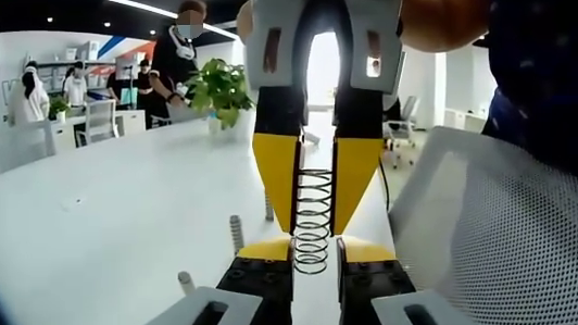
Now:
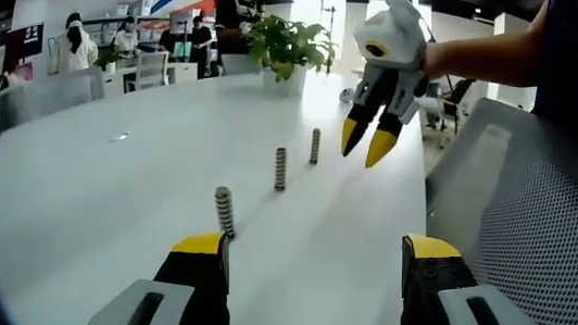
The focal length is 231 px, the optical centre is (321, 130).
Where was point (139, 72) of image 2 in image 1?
[88, 121]
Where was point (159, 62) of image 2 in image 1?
[107, 110]
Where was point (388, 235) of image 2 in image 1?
hidden
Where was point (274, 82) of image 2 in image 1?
[220, 130]
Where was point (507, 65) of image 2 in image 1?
moved
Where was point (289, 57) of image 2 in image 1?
[233, 102]
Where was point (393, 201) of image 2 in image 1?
hidden
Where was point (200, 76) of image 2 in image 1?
[148, 126]
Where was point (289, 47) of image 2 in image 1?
[232, 91]
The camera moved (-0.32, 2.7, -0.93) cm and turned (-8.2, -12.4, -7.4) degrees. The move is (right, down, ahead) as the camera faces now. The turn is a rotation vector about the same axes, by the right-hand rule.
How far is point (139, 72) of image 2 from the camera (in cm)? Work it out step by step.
In image 1: (88, 121)
Lens distortion: too large to triangulate
Depth by eye ≈ 202.3 cm
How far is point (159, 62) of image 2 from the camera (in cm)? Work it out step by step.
In image 1: (107, 110)
Lens distortion: too large to triangulate
Depth by eye ≈ 224.2 cm
